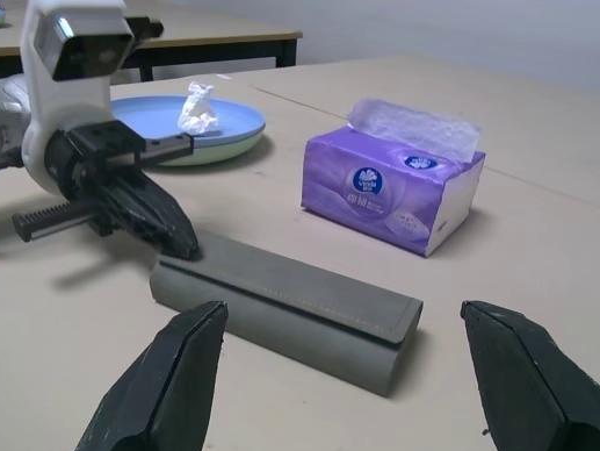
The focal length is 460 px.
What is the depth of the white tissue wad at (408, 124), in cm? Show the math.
Physical size ≈ 10.6 cm
Opposite edges: (353, 108), (477, 146)
Size in the image = √((477 − 353)² + (146 − 108)²) = 130 px
Distance = focal length × physical size ÷ size in the image = 460 × 10.6 ÷ 130 = 37.5 cm
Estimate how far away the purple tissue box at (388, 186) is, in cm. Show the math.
Physical size ≈ 7.5 cm
Opposite edges: (379, 238), (397, 143)
Size in the image = √((397 − 379)² + (238 − 143)²) = 97 px
Distance = focal length × physical size ÷ size in the image = 460 × 7.5 ÷ 97 = 35.6 cm
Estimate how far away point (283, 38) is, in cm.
148.8
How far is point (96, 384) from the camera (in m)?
0.224
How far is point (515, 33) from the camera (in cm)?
110.9
